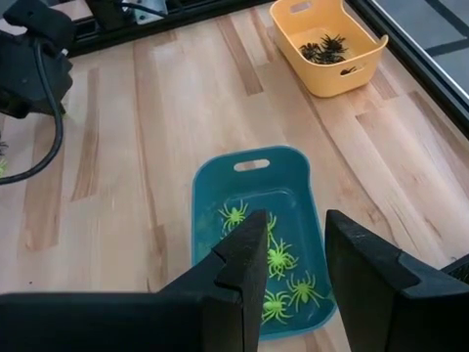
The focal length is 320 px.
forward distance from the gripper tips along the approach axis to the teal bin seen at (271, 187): 0.201 metres
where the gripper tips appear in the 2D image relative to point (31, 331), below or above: above
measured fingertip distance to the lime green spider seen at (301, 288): 0.180 metres
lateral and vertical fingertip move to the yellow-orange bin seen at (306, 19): 0.036 metres right, then 0.102 metres up
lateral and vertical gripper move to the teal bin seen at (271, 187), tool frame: 0.013 metres left, then 0.071 metres down
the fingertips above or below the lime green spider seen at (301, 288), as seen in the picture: above
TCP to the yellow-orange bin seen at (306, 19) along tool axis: 0.402 metres
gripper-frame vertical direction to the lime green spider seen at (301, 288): down
